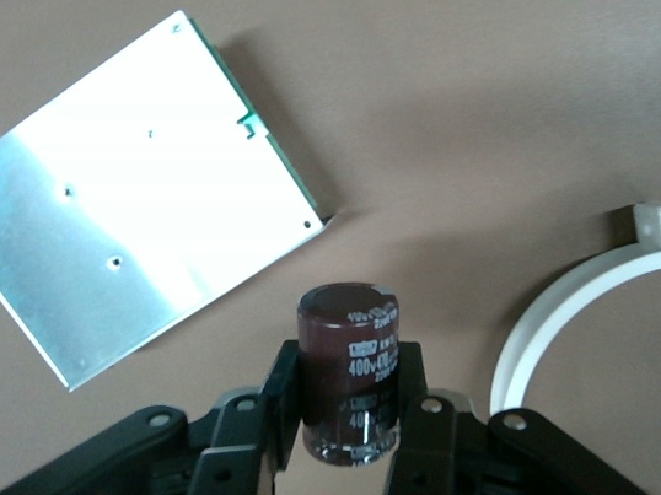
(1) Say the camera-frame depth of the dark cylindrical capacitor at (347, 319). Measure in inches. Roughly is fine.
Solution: Approximately 5 inches
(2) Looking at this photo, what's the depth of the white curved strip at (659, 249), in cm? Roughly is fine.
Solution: Approximately 20 centimeters
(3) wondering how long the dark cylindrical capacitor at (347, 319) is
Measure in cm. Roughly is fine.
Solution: Approximately 5 centimeters
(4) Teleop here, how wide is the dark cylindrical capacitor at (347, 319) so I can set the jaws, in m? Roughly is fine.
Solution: Approximately 0.03 meters
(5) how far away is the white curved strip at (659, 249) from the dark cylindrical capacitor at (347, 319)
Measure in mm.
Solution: Approximately 144 millimeters
